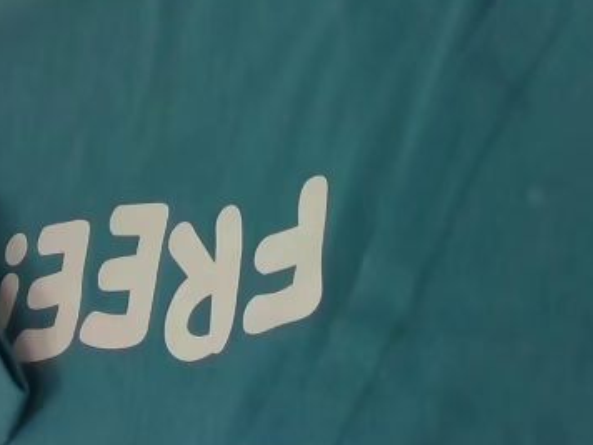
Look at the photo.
If I'm looking through this camera, how far away is the surface at (19, 114)?
(A) 43.8 cm
(B) 31.2 cm
Answer: (A) 43.8 cm
If I'm looking through this camera, how far away is the surface at (167, 79)?
(A) 37.9 cm
(B) 18.0 cm
Answer: (A) 37.9 cm
If I'm looking through this camera, how far away is the surface at (50, 175)?
(A) 21.9 cm
(B) 40.8 cm
Answer: (B) 40.8 cm
If I'm looking through this camera, how far away is the surface at (302, 407)?
(A) 61.8 cm
(B) 12.9 cm
(C) 28.2 cm
Answer: (C) 28.2 cm
If I'm looking through this camera, how far away is the surface at (415, 84)?
(A) 43.8 cm
(B) 19.9 cm
(C) 29.5 cm
Answer: (C) 29.5 cm
If I'm looking through this camera, how far away is the surface at (9, 249)?
(A) 63.9 cm
(B) 40.9 cm
(C) 99.7 cm
Answer: (B) 40.9 cm
Work out how far the surface at (488, 134) is from the camera's viewpoint.
(A) 39.6 cm
(B) 27.1 cm
Answer: (B) 27.1 cm
